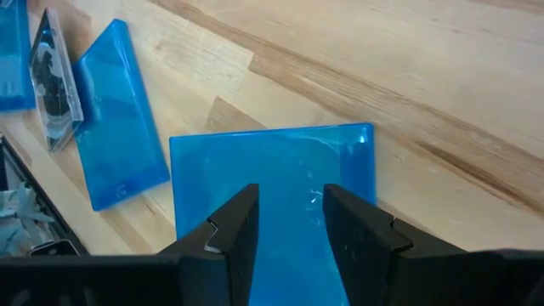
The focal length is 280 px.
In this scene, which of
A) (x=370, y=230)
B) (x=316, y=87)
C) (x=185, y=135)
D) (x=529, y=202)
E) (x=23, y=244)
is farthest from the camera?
(x=23, y=244)

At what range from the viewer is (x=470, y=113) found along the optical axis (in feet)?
0.457

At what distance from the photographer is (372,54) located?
16.1 centimetres

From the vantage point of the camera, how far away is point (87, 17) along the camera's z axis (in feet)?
1.045

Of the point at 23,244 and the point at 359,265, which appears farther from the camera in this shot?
the point at 23,244

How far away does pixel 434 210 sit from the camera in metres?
0.151

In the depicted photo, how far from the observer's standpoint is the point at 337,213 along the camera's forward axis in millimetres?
89

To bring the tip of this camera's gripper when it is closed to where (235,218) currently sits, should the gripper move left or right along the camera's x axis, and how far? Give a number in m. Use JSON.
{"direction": "left", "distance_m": 0.020}

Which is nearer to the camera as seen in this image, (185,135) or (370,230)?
(370,230)

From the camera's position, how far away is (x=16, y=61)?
0.411m

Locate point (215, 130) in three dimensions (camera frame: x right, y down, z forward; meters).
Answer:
(-0.045, -0.019, 0.228)

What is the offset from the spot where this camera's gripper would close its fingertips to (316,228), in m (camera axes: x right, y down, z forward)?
(0.019, 0.030, 0.071)

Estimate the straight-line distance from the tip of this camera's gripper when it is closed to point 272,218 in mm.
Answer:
91

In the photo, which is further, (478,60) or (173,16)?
(173,16)

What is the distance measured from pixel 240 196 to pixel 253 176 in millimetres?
111

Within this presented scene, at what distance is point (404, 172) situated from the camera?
6.19 inches

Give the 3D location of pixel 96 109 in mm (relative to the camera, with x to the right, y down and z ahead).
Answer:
(-193, -49, 304)

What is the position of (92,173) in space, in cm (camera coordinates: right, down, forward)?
(-20.8, 2.4, 32.1)

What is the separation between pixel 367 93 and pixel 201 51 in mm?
141

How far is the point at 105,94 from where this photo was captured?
0.293 metres

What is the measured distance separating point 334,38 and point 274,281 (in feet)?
0.553

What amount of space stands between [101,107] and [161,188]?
11.8 centimetres

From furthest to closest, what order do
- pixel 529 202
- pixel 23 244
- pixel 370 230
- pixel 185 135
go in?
pixel 23 244, pixel 185 135, pixel 529 202, pixel 370 230

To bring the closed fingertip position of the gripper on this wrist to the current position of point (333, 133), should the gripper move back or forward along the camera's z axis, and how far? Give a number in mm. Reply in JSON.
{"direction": "forward", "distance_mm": 62}

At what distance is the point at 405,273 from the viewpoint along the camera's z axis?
0.056 meters

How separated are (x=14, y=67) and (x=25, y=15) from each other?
0.079m

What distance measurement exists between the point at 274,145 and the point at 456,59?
0.115 metres
